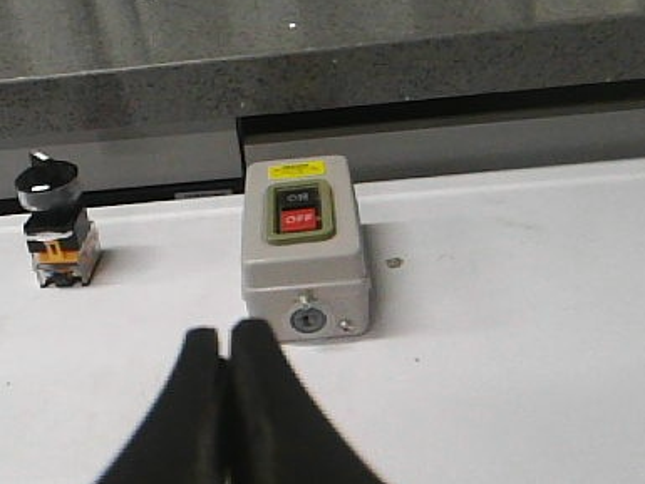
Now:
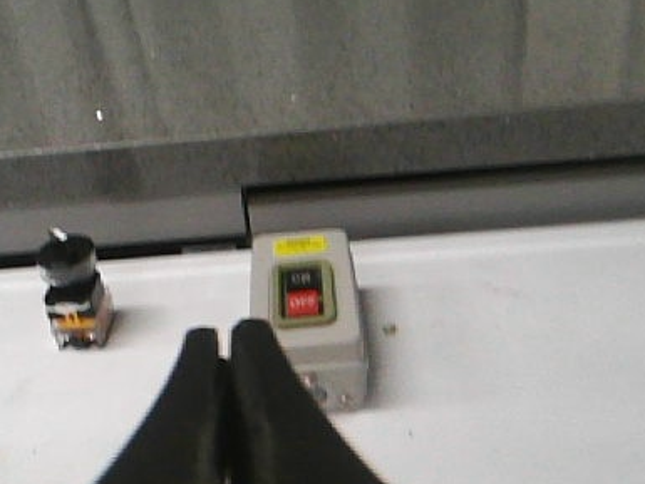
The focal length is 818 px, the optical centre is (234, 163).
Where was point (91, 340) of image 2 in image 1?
[75, 278]
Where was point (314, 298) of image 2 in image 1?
[311, 216]
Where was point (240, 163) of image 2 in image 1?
[234, 89]
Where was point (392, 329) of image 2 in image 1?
[397, 262]
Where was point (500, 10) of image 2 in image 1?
out of view
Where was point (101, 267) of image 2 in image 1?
[88, 208]
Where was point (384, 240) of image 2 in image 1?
[388, 177]
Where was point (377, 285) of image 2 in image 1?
[381, 222]
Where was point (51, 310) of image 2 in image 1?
[31, 240]
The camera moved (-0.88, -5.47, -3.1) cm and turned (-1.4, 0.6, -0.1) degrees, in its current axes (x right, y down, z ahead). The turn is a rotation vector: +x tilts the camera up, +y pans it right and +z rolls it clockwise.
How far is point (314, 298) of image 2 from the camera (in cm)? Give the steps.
In image 1: (311, 216)
Lens distortion: small
Without the rotation = (311, 216) rotated by (1.4, -0.6, 0.1) degrees = (302, 196)
Parallax in y = 196 − 298 = -102 px
Pixels from centre = 196 − 163 = 33 px
Depth = (focal length × move down − pixels from centre × move ahead) ÷ parallax = (818 × (-5.47) − 33 × (-3.1)) ÷ (-102) = (-4474.46 − (-102.3)) ÷ (-102) = -4372.16 ÷ (-102) = 42.9 cm
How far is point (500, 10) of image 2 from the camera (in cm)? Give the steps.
In image 1: out of view, so can't triangulate
Estimated depth ≈ 64.0 cm
